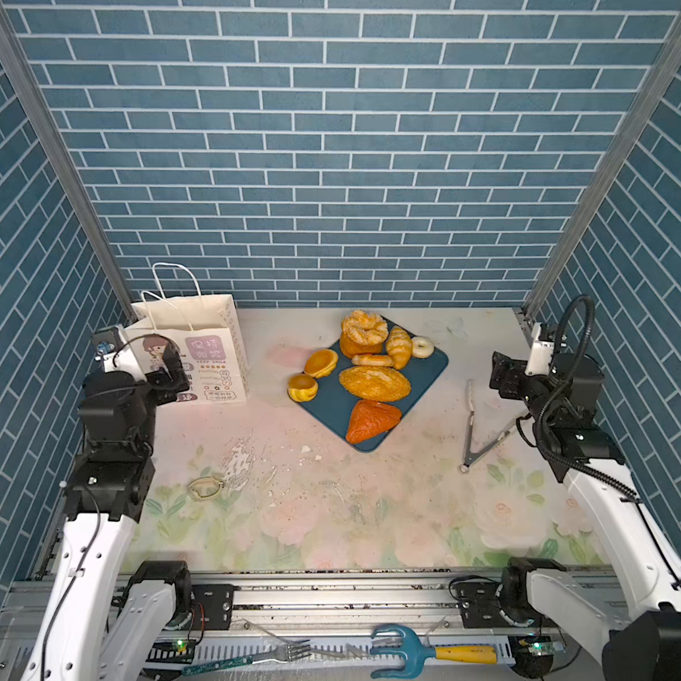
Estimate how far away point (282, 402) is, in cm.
104.8
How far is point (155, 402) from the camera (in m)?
0.614
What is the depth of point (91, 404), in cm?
48.3
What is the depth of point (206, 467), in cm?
92.8
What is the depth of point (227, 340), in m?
0.857
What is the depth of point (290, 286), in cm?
123.0
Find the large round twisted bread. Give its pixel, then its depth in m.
(358, 326), 1.120 m
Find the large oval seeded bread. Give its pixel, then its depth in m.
(357, 382), 1.019 m
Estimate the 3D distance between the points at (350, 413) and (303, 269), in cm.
43.7
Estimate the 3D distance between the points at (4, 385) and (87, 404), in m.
0.416
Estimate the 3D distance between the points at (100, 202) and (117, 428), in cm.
74.9
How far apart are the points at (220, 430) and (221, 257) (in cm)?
46.4
